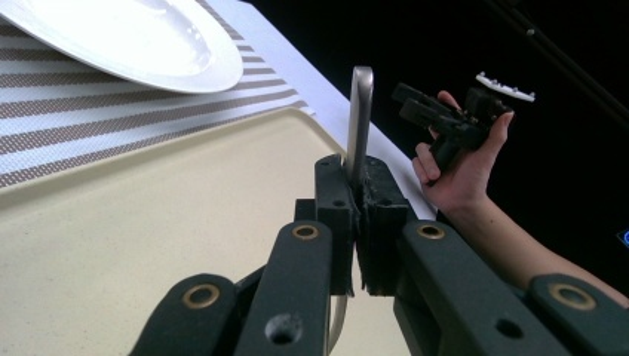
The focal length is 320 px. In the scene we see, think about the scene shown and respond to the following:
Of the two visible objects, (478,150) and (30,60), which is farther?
(478,150)

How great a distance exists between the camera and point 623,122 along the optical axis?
87.6 cm

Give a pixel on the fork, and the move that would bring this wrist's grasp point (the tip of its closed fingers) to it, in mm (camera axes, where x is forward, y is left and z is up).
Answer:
(359, 123), offset (-27, -2, 21)

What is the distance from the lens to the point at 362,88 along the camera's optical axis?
0.08 metres

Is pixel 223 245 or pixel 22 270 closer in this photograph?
pixel 22 270

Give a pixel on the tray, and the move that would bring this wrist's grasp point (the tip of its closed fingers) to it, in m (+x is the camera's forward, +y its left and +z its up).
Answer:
(147, 245), offset (0.060, 0.100, -0.030)

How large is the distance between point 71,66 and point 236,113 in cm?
13.5

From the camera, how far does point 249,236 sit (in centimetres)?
22.2

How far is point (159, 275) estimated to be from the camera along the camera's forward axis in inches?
6.52

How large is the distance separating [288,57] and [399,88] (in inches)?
7.72

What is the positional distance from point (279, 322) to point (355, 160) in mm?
51

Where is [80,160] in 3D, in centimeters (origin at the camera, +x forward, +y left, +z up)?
(18.3, 13.3, 0.9)

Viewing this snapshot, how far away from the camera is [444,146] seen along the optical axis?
0.44 m

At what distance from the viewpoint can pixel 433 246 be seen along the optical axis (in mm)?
68

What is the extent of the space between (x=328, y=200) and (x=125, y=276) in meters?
0.13

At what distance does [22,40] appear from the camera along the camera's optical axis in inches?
8.37

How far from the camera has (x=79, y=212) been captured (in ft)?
0.53

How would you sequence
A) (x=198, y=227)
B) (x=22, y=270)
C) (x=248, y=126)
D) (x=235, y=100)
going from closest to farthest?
(x=22, y=270)
(x=198, y=227)
(x=248, y=126)
(x=235, y=100)

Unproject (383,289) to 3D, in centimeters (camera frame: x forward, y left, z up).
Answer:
(8.6, -1.9, -3.0)
